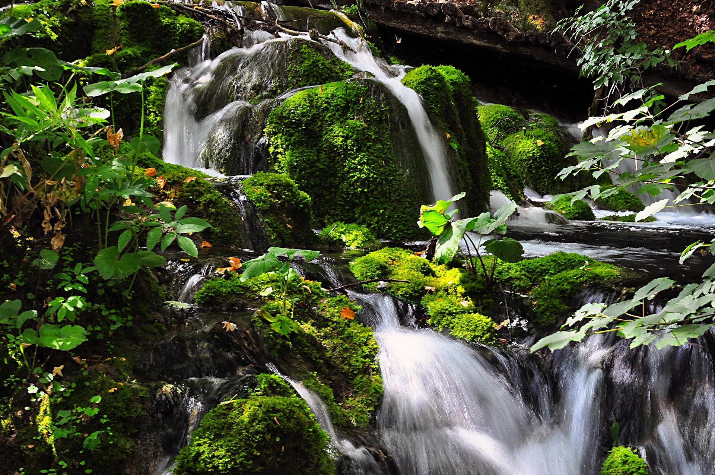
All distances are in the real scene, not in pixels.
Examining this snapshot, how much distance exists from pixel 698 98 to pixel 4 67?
14229mm

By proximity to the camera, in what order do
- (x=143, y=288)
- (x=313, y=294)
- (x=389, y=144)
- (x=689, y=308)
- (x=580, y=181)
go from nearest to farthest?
(x=689, y=308), (x=143, y=288), (x=313, y=294), (x=389, y=144), (x=580, y=181)

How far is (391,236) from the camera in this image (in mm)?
6828

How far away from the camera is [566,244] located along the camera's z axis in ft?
22.7

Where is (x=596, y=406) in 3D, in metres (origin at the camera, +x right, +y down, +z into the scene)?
(1.59, 1.12, 3.50)

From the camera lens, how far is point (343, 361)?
134 inches

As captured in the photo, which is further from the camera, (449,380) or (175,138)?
(175,138)

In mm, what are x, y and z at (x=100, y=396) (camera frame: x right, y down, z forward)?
(-1112, 686, 2281)

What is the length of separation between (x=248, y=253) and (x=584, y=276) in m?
2.84

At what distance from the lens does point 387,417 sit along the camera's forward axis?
3209 mm

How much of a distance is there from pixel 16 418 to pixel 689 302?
2532mm

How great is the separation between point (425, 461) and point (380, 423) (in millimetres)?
332

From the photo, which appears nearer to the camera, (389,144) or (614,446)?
(614,446)

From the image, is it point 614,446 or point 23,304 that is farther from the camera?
point 614,446

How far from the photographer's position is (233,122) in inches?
277

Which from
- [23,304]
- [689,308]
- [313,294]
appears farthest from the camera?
[313,294]

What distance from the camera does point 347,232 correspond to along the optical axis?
21.2ft

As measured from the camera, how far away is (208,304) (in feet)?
11.1

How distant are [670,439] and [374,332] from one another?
6.49ft

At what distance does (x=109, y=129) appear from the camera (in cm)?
259

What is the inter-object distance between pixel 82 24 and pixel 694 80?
12.8m

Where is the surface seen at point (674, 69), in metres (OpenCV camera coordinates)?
(7.32, -3.88, 12.19)

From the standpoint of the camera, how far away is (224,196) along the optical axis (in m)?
5.30
